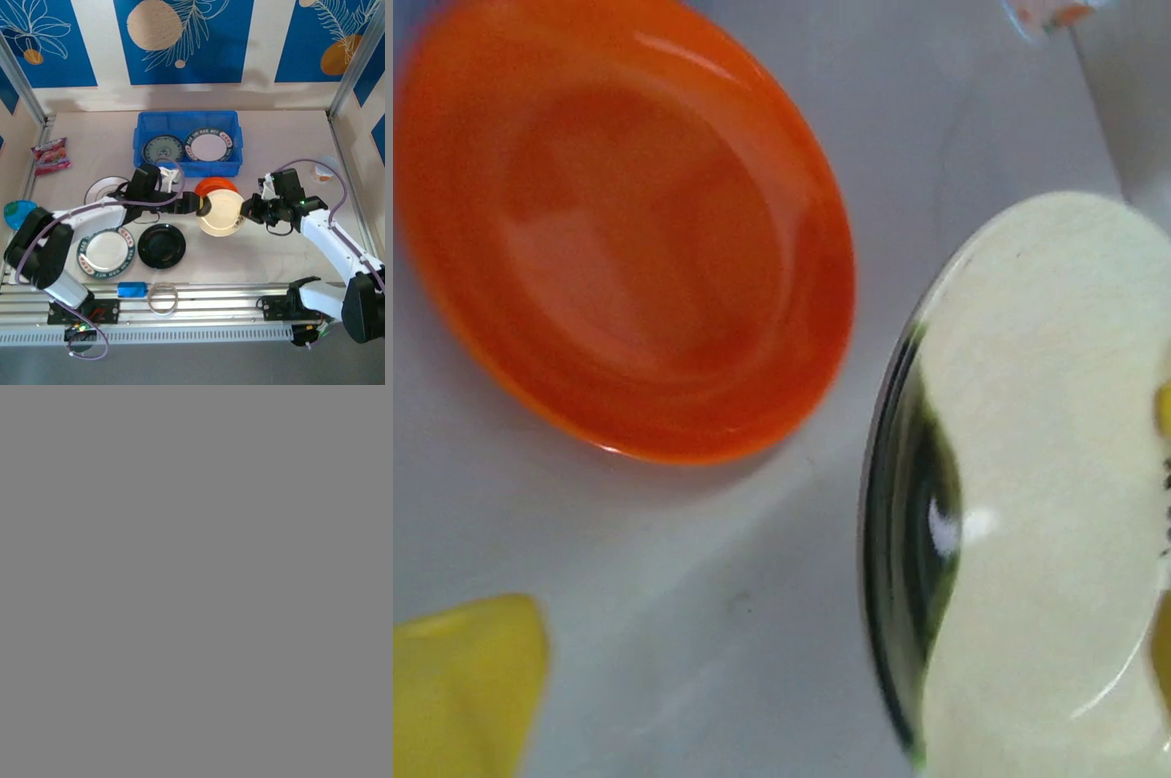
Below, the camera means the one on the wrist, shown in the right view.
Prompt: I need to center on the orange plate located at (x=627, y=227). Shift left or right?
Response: left

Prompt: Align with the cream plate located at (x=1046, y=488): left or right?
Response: right

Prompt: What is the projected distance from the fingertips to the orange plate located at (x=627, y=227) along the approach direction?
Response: 12.7 cm

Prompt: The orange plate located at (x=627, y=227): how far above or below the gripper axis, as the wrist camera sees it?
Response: up by 3.2 cm

